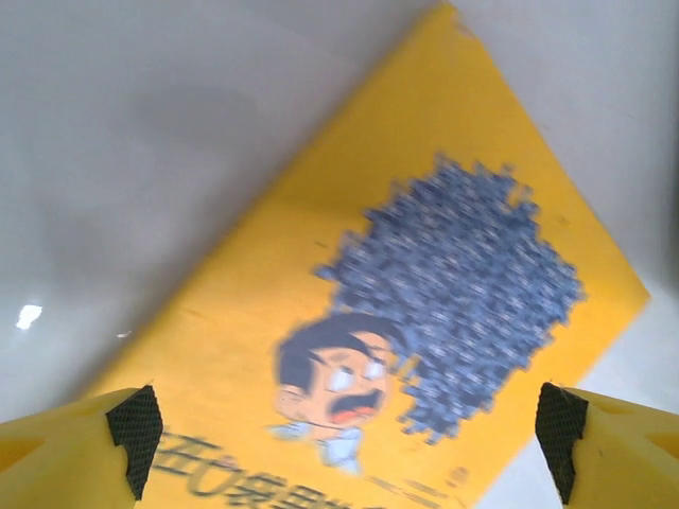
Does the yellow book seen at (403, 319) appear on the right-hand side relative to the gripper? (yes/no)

yes

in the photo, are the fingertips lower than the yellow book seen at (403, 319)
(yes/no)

yes

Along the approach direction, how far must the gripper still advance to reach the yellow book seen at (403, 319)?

0.049 meters

